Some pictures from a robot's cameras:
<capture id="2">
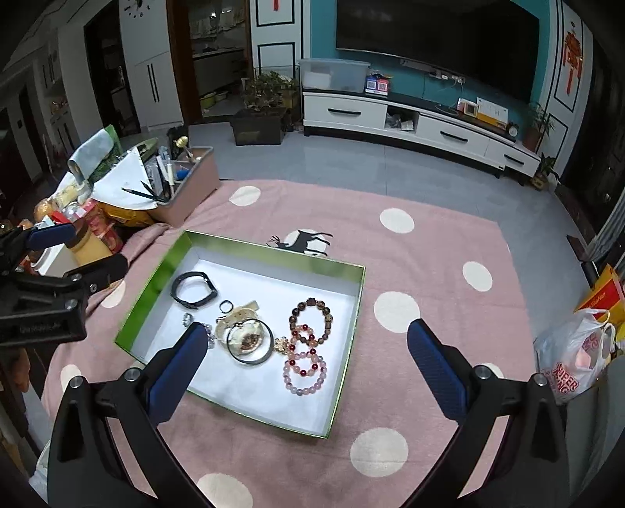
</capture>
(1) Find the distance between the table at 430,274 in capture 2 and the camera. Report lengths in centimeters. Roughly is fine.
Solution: 37
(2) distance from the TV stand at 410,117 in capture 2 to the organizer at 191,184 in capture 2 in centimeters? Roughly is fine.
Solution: 167
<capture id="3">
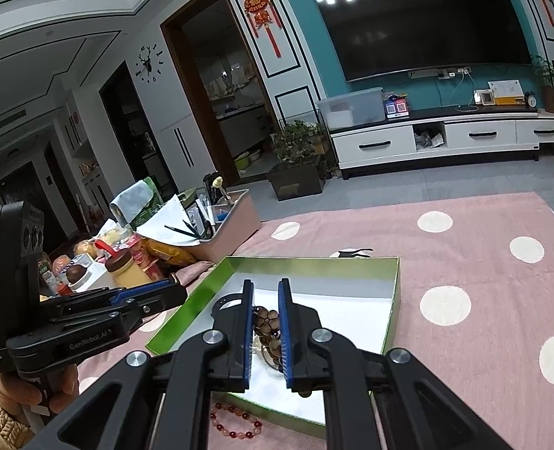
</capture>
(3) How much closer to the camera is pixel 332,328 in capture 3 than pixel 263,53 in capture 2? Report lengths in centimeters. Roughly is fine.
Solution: 114
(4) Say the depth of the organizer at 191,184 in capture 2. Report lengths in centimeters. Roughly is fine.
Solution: 45
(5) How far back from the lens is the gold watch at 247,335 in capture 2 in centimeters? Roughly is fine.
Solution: 27
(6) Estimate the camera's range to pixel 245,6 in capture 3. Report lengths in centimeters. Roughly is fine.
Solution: 159
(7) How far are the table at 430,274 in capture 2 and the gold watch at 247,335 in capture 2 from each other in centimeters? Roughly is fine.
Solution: 31
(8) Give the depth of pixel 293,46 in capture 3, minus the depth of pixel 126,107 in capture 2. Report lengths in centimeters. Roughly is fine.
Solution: -45
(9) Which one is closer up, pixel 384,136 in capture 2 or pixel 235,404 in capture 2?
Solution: pixel 235,404 in capture 2
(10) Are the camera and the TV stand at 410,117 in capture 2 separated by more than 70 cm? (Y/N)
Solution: Y
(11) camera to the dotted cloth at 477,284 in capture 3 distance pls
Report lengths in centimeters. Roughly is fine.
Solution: 26
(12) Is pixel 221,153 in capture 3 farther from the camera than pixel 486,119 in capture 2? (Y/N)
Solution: Y
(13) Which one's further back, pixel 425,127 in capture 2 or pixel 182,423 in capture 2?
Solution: pixel 425,127 in capture 2
